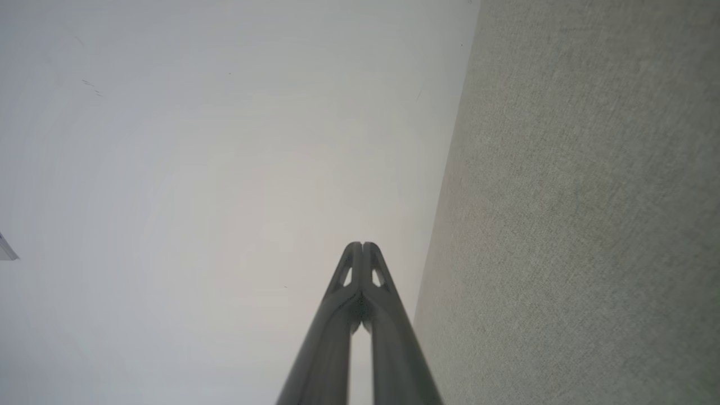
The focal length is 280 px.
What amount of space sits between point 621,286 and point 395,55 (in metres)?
0.475

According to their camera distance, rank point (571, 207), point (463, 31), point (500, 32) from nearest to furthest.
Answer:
point (571, 207) < point (500, 32) < point (463, 31)

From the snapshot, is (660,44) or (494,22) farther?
(494,22)

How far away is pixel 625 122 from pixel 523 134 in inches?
3.24

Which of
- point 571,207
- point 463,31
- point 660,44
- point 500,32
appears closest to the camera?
point 660,44

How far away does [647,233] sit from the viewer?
12.0cm

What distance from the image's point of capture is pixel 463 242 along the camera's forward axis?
1.080 ft

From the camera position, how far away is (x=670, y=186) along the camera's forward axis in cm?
11.0

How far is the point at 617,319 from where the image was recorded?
0.440 ft

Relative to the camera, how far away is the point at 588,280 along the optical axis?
0.152 m

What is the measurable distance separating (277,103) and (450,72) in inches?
12.60

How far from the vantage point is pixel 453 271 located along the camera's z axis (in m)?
0.363

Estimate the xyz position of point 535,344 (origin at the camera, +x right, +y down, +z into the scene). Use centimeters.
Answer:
(12.7, 10.1, 19.5)

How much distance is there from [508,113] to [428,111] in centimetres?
32.2

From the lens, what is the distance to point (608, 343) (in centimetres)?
13.9

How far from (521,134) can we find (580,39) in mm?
72

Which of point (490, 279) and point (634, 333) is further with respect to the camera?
point (490, 279)

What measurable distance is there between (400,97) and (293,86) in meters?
0.198

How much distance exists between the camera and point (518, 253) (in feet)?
0.708

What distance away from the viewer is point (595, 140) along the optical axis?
146mm

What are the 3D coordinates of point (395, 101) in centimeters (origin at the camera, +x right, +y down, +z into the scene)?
(7.2, -19.3, 52.9)

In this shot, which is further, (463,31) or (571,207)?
(463,31)

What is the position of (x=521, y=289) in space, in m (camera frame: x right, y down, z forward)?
(0.126, 0.066, 0.212)
